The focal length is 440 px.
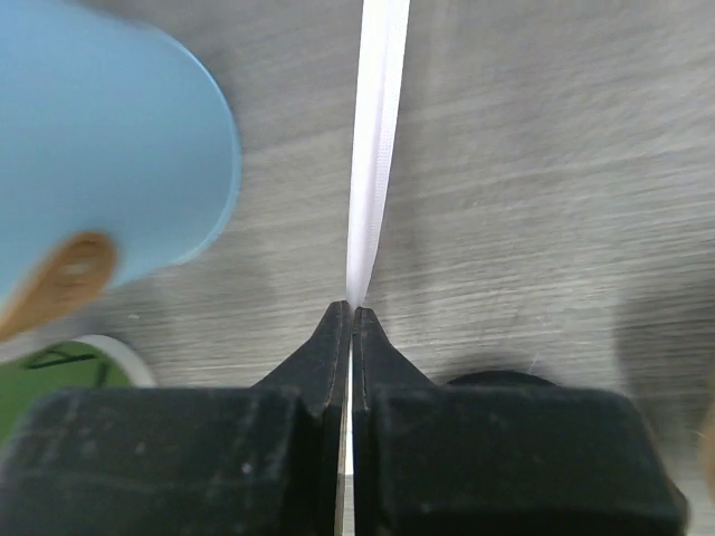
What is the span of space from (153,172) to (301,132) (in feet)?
0.211

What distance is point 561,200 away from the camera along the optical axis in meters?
0.165

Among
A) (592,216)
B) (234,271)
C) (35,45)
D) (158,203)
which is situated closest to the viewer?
(35,45)

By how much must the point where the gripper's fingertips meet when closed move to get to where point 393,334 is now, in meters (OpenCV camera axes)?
(0.018, 0.012, 0.045)

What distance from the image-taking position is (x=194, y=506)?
0.029 m

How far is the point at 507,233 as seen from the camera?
17.2 cm

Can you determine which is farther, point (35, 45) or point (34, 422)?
point (35, 45)

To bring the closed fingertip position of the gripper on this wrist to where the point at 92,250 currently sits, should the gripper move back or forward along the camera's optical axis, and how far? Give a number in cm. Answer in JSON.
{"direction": "back", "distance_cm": 2.8}

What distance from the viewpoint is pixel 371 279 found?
190 millimetres

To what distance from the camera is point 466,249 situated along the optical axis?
0.178m

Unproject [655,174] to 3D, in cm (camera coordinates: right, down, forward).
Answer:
(10.6, -3.3, 15.6)

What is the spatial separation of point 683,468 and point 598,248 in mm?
104

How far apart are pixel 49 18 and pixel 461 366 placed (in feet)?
0.598

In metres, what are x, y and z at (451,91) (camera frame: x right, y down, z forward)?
(0.035, -0.066, 0.163)

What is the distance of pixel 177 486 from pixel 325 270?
0.164 m

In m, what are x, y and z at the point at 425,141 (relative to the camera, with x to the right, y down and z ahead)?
(0.026, -0.049, 0.170)

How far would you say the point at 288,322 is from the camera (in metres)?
0.204

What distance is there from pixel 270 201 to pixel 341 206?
3.1cm

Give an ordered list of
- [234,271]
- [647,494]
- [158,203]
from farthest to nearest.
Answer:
1. [234,271]
2. [158,203]
3. [647,494]

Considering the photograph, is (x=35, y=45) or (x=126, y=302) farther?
(x=126, y=302)

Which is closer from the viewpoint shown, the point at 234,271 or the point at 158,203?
the point at 158,203

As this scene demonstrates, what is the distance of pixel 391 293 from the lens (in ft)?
0.622

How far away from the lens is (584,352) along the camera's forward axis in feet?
0.585

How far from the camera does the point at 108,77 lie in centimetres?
12.1

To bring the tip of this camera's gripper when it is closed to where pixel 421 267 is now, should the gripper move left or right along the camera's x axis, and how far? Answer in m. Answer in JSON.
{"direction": "right", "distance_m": 0.029}

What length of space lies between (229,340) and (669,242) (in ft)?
0.629

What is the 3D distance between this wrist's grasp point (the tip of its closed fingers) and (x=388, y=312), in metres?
0.046
